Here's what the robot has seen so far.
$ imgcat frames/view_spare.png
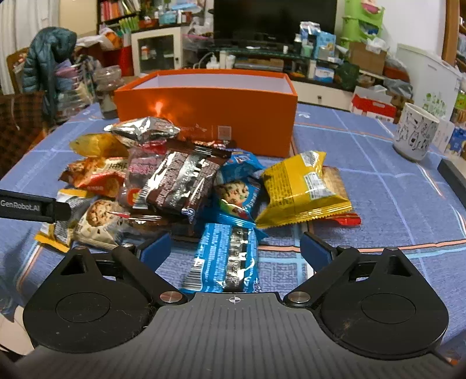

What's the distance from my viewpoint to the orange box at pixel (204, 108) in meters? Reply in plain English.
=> The orange box at pixel (204, 108) sits 0.30 meters from the camera.
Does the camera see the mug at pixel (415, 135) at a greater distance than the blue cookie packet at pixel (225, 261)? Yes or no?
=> yes
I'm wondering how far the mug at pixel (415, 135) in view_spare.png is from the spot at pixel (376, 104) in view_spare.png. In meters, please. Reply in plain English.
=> The mug at pixel (415, 135) in view_spare.png lies at a distance from the spot at pixel (376, 104) in view_spare.png of about 1.19 meters.
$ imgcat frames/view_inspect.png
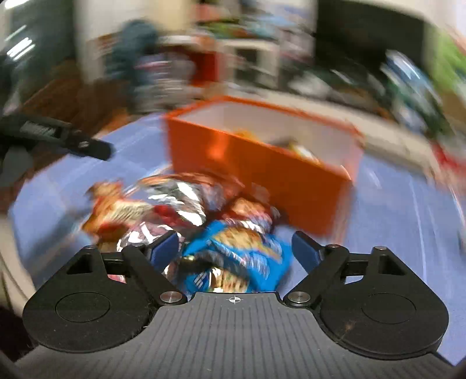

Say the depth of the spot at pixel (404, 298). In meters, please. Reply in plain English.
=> The z-distance from the camera to the spot at pixel (404, 298) is 0.04 meters.
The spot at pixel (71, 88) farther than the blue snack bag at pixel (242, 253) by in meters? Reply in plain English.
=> In this image, the spot at pixel (71, 88) is behind the blue snack bag at pixel (242, 253) by roughly 0.75 meters.
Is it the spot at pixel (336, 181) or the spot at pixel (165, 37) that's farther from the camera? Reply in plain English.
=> Between the spot at pixel (336, 181) and the spot at pixel (165, 37), the more distant from the lens is the spot at pixel (165, 37).
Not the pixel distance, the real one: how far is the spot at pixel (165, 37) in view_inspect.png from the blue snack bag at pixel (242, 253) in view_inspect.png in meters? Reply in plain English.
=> The segment joining the spot at pixel (165, 37) in view_inspect.png and the blue snack bag at pixel (242, 253) in view_inspect.png has a length of 1.71 meters.
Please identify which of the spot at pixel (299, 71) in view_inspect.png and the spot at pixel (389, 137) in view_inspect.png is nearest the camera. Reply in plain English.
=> Out of the spot at pixel (299, 71) in view_inspect.png and the spot at pixel (389, 137) in view_inspect.png, closest to the camera is the spot at pixel (389, 137) in view_inspect.png.
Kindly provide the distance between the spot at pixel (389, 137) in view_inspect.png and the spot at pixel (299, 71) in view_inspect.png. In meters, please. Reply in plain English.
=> The straight-line distance between the spot at pixel (389, 137) in view_inspect.png and the spot at pixel (299, 71) in view_inspect.png is 0.82 meters.
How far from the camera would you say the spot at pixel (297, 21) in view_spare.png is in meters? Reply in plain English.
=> The spot at pixel (297, 21) in view_spare.png appears at a camera distance of 1.37 meters.
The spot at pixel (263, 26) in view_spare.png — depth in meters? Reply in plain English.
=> The spot at pixel (263, 26) in view_spare.png appears at a camera distance of 1.45 meters.
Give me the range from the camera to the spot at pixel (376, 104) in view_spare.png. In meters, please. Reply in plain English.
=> The camera's distance to the spot at pixel (376, 104) in view_spare.png comes out to 1.25 meters.
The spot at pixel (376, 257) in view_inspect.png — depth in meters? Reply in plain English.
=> From where the picture was taken, the spot at pixel (376, 257) in view_inspect.png is about 0.07 meters away.
